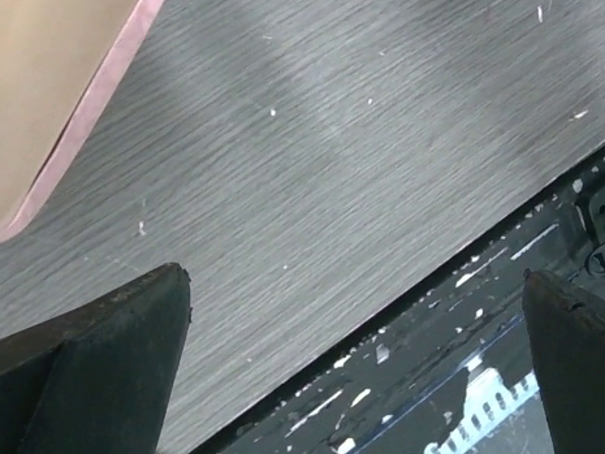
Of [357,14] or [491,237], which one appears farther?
[491,237]

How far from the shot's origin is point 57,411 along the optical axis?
0.090m

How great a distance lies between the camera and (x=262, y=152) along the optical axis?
26.5 centimetres

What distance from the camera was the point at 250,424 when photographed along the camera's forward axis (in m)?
0.313

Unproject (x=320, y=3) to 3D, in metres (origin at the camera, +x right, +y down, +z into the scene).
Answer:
(0.009, -0.101, 0.252)

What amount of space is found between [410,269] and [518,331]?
0.325 ft

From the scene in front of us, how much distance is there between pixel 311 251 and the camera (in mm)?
290

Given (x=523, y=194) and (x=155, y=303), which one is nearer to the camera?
(x=155, y=303)

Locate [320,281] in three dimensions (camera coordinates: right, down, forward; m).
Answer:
(0.010, 0.029, 0.298)

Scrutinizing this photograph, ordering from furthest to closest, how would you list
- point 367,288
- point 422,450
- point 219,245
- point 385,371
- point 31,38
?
point 422,450
point 385,371
point 367,288
point 219,245
point 31,38

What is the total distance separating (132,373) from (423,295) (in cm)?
23.4

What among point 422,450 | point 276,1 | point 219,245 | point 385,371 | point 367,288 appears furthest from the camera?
point 422,450

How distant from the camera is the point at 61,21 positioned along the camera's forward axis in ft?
0.648

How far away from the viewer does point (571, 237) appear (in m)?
0.349

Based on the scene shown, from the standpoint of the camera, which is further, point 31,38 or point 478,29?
point 478,29

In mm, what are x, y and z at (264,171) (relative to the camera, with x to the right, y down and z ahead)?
(-17, -27, 269)

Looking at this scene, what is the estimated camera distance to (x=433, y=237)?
1.029 feet

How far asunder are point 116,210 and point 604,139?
0.939ft

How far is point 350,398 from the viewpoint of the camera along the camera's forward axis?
328 millimetres

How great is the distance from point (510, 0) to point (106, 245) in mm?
234

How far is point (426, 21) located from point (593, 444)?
223 millimetres

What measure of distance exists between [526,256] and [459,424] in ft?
0.392

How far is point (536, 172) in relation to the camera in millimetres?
323
